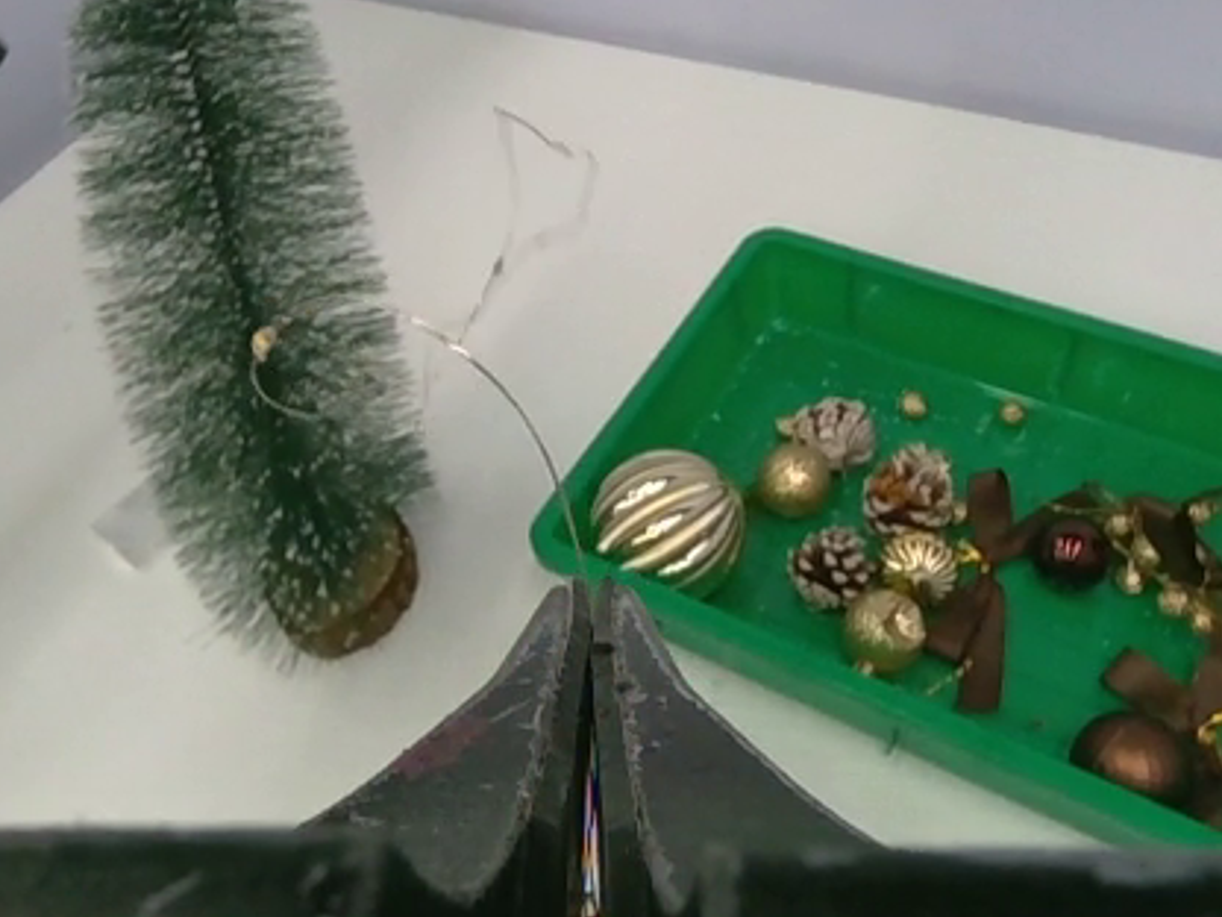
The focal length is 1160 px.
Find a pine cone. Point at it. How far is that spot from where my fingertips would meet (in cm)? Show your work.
Where the fingertips would meet: at (593, 610), depth ≈ 14.9 cm
Pine cone: at (829, 568), depth ≈ 54.3 cm
Forward = object depth - fingertip depth = 54.3 - 14.9 = 39.4 cm
Right of the fingertips ≈ 10.1 cm
Down from the fingertips ≈ 3.4 cm
Distance = sqrt(forward^2 + right^2 + down^2) = sqrt(39.4^2 + 10.1^2 + 3.4^2) = 40.8 cm
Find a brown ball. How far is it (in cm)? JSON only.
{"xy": [1129, 750], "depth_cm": 45.9}
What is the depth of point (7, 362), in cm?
75.9
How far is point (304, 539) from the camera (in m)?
0.51
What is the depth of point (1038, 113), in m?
0.78
